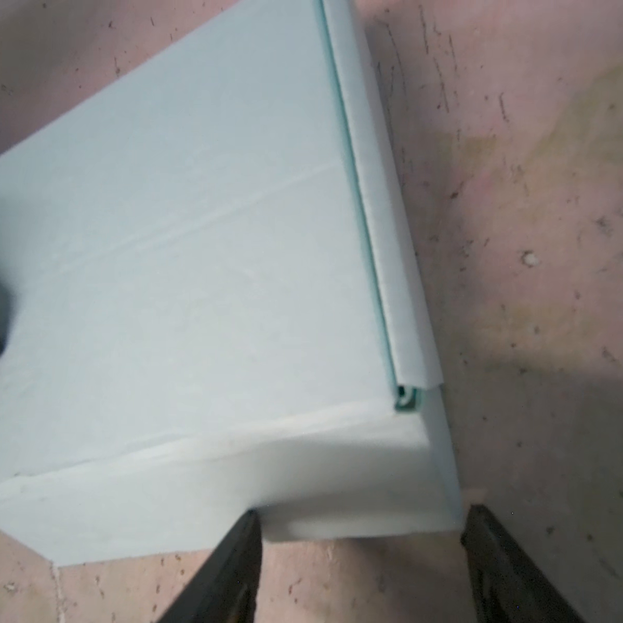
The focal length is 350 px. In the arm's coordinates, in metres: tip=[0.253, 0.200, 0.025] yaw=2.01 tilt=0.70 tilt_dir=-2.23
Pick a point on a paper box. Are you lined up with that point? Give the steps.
Paper box: pixel (180, 250)
Going straight down, the gripper lands at: (356, 527)
Offset right in the picture ≈ -0.040 m
Offset up in the picture ≈ 0.068 m
Picture right, in the arm's axes = (cos(yaw), sin(yaw)) = (cos(2.01), sin(2.01)) = (-0.425, 0.905)
Picture up, in the arm's axes = (-sin(yaw), cos(yaw)) = (-0.905, -0.425)
Move = offset right × picture right + offset up × picture up = -0.040 × (-0.425, 0.905) + 0.068 × (-0.905, -0.425) = (-0.045, -0.065) m
Goal = tip + move = (0.253, 0.200) + (-0.045, -0.065) = (0.208, 0.135) m
Length of the move = √((-0.045)² + (-0.065)²) = 0.079 m
Lined up (within 0.02 m)? 0.079 ≥ 0.02, so no
